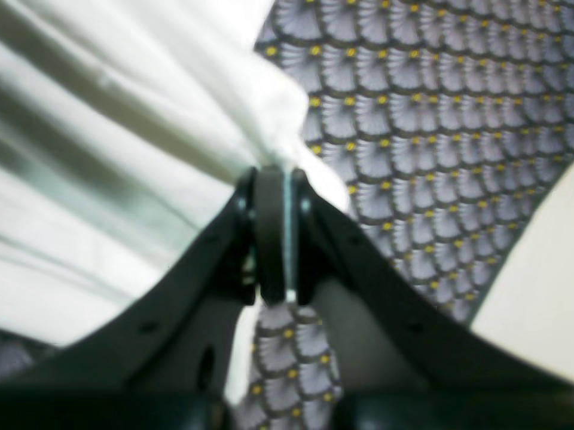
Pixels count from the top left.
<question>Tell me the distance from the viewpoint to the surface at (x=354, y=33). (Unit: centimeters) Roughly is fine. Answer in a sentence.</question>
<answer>Its depth is about 20 centimeters.</answer>
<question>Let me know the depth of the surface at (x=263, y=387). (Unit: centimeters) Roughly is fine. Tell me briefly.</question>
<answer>21 centimeters from the camera.</answer>
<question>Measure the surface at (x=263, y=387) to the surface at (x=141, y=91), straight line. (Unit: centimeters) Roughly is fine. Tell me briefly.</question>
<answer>18 centimeters or so.</answer>
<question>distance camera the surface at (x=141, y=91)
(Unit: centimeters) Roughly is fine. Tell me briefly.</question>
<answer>13 centimeters from the camera.</answer>
